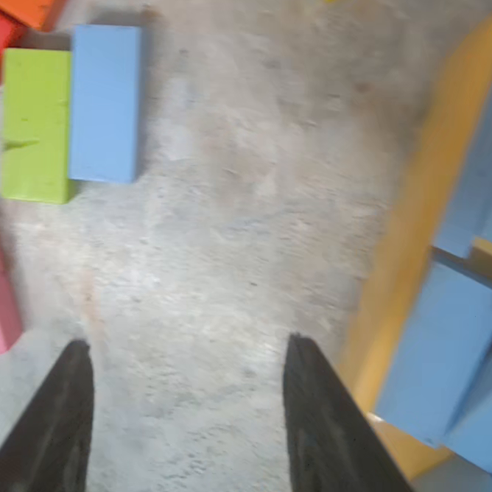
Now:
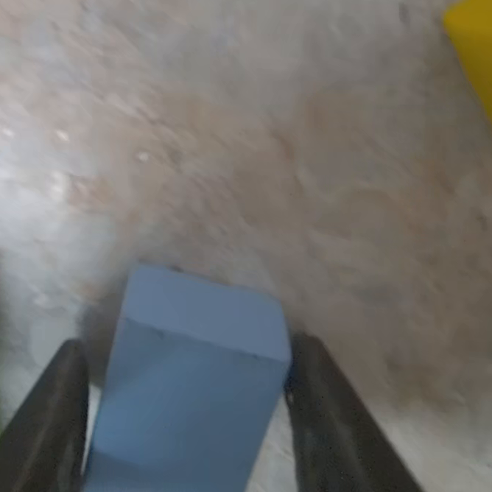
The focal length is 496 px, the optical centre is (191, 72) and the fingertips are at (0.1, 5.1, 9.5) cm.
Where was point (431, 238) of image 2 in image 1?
[295, 36]
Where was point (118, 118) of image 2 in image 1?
out of view
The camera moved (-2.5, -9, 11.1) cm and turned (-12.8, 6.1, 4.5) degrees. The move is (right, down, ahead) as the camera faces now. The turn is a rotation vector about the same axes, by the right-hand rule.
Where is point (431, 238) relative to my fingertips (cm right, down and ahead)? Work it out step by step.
Same point in image 1: (295, 36)
Lens distortion: small
Corrected for the turn = (295, 36) rotated by (12.8, -6.1, -4.5) degrees = (236, -84)
Disparity in y = -84 − 238 = -322 px
Pixels from centre = -84 − 72 = -156 px
Depth = (focal length × move down − pixels from centre × move ahead) ÷ disparity = (496 × (-9) − (-156) × 11.1) ÷ (-322) = (-4464 − (-1731.6)) ÷ (-322) = -2732.4 ÷ (-322) = 8.5 cm
Right of the camera ≈ 4.1 cm
Down from the camera ≈ 2.6 cm
Offset = (right, down, depth) − fingertips = (4.1, 2.6, 8.5) − (0.1, 5.1, 9.5) = (4.0, -2.5, -1.0) cm
Between the fingers? no
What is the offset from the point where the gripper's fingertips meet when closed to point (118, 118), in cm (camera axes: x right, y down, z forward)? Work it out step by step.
Same point in image 1: out of view, so can't triangulate
Depth by eye ≈ 8.8 cm
Right of the camera = (x − centre x) × depth ÷ focal length = (118 − 191) × 8.8 ÷ 496 = -1.3 cm
Down from the camera = (y − centre y) × depth ÷ focal length = (118 − 72) × 8.8 ÷ 496 = 0.8 cm
Offset = (right, down, depth) − fingertips = (-1.3, 0.8, 8.8) − (0.1, 5.1, 9.5) = (-1.4, -4.3, -0.7) cm
Between the fingers? no
